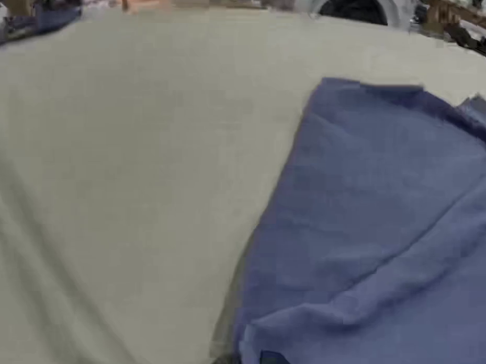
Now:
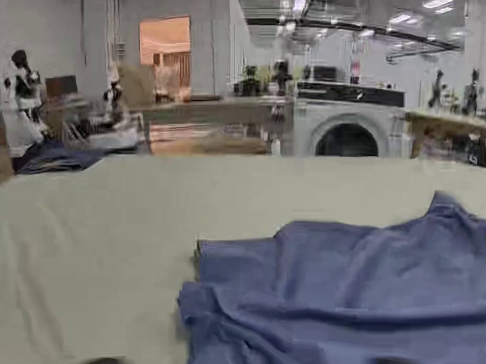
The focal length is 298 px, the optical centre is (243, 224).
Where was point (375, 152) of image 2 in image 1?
[384, 24]
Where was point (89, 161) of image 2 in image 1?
[60, 24]
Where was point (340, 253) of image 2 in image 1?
[396, 112]
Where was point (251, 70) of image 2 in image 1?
out of view
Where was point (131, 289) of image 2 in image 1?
[137, 148]
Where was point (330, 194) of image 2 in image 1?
[357, 52]
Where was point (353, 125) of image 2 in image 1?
out of view
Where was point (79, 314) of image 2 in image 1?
[67, 191]
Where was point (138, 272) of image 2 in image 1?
[142, 126]
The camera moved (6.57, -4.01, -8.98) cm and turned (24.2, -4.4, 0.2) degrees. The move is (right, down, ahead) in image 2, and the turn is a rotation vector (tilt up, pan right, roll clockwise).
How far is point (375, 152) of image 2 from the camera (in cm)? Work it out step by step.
Same point in image 1: (384, 24)
Lens distortion: too large to triangulate
Estimated depth ≈ 146.1 cm
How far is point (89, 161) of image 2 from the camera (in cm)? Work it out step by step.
Same point in image 1: (60, 24)
Lens distortion: too large to triangulate
Estimated depth ≈ 90.3 cm
